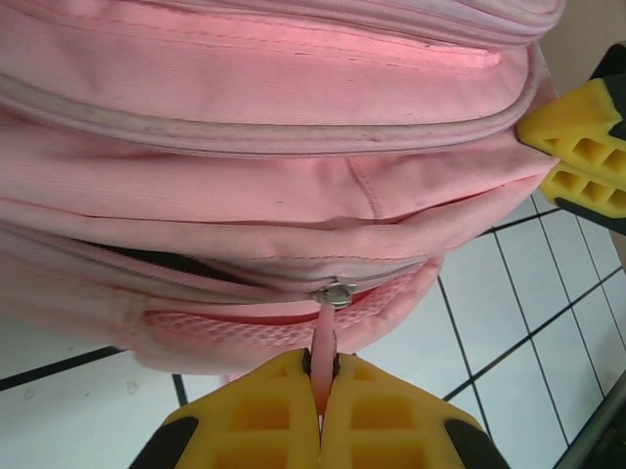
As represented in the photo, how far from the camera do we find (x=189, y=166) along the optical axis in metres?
0.10

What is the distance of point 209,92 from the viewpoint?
0.10 meters

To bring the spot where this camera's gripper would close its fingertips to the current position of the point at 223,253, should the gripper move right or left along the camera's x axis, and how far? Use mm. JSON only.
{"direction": "left", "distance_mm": 26}

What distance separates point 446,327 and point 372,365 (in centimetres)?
21.9

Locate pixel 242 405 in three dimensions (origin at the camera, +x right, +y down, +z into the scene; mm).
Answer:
(-13, 31, 70)

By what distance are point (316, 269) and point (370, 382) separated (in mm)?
44

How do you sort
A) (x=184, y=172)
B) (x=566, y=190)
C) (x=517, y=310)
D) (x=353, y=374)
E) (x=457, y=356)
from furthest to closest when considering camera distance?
(x=517, y=310), (x=457, y=356), (x=566, y=190), (x=184, y=172), (x=353, y=374)

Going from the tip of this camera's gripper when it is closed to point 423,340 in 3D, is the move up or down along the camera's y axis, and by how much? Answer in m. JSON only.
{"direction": "down", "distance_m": 0.037}

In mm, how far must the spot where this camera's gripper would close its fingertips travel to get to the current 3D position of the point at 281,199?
50

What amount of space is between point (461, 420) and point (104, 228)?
3.67 inches

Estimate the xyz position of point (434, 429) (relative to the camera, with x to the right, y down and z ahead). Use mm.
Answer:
(19, 30, 60)

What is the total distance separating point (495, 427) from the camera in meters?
0.28

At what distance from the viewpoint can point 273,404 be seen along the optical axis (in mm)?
71

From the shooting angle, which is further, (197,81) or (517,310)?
(517,310)

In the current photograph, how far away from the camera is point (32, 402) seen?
14.1cm

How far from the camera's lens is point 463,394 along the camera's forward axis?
0.27 meters

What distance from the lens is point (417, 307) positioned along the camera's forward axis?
0.27m

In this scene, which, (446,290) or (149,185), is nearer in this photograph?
(149,185)

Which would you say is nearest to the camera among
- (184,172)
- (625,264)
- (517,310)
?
(184,172)

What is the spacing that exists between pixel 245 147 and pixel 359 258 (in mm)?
47

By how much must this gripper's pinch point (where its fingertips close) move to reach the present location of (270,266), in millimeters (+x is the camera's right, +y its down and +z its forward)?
(-13, -26, 20)

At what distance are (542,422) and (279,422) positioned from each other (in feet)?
1.12

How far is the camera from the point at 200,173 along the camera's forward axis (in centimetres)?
10.3

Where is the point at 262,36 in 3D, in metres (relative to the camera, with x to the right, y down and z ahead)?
(-0.014, -0.057, 0.109)

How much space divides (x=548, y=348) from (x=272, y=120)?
14.42 inches

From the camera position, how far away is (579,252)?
452mm
